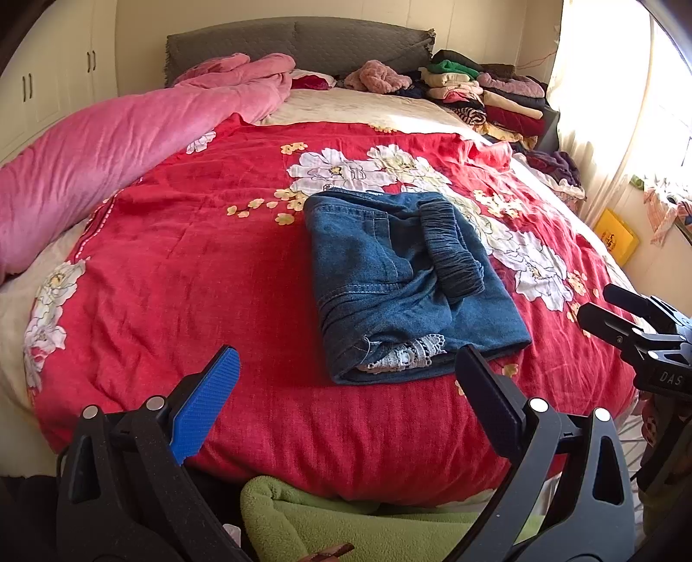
What's the z-distance of the surface at (x=278, y=477) from the camera? Tell me briefly.

14 cm, roughly.

Give me the depth of the surface at (x=322, y=67). Tell me briefly.

150 cm or so.

Range to the surface at (x=224, y=330)? Tell me briefly.

Maybe 20 cm.

how far away is the surface at (x=398, y=349) from the camera in this shot
Tell me briefly.

Its depth is about 18 cm.

Distance from the surface at (x=398, y=349) to the surface at (x=547, y=344)? Tell me briefly.

Looks like 18 cm.

The surface at (x=547, y=344) vs the surface at (x=524, y=133), which is nearer the lens? Tell me briefly.

The surface at (x=547, y=344).

